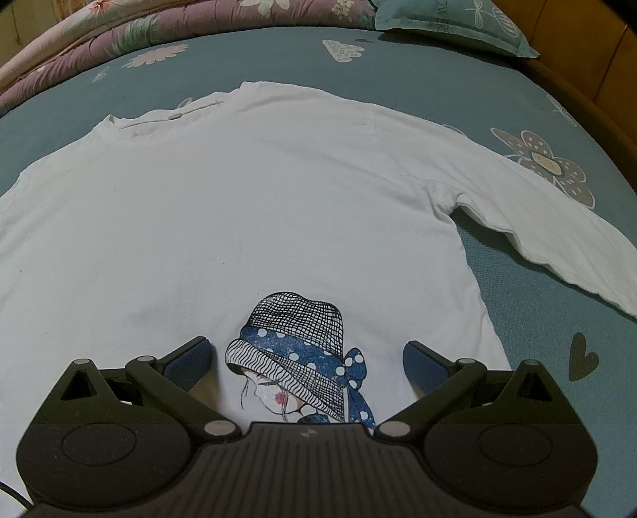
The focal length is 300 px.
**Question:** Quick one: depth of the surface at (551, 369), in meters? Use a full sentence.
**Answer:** The distance between the camera and the surface at (551, 369) comes out to 0.135 meters.

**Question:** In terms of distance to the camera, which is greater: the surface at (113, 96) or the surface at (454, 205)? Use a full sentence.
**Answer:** When the surface at (113, 96) and the surface at (454, 205) are compared by camera distance, the farther is the surface at (113, 96).

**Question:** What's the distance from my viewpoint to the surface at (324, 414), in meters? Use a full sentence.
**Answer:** In camera coordinates, the surface at (324, 414) has a depth of 0.129 meters.

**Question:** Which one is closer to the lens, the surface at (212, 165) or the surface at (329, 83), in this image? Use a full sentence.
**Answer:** Of the two, the surface at (212, 165) and the surface at (329, 83), the one nearest the camera is the surface at (212, 165).

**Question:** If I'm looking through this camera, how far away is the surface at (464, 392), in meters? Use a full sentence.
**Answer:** The scene depth at the surface at (464, 392) is 0.068 meters.

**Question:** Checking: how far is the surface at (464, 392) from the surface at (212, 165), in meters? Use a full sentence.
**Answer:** The segment joining the surface at (464, 392) and the surface at (212, 165) has a length of 0.226 meters.

